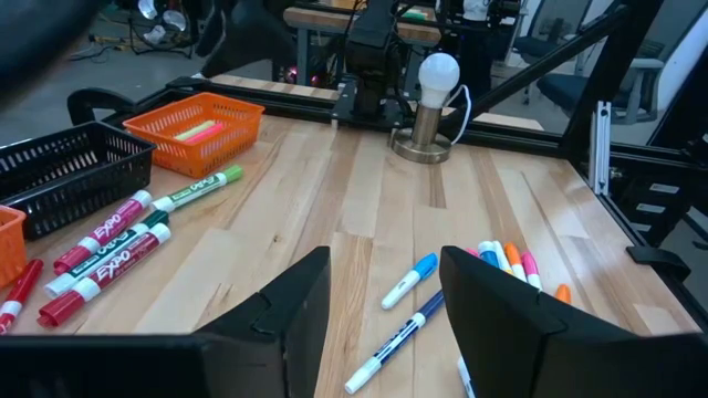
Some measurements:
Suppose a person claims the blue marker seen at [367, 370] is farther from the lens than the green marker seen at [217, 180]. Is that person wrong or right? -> wrong
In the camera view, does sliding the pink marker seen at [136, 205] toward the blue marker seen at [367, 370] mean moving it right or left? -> right
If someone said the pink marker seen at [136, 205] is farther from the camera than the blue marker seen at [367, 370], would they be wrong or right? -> right
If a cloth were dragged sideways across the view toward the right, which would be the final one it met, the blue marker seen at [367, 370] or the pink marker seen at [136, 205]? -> the blue marker
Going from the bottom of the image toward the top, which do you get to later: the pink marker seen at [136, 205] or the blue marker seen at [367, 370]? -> the pink marker
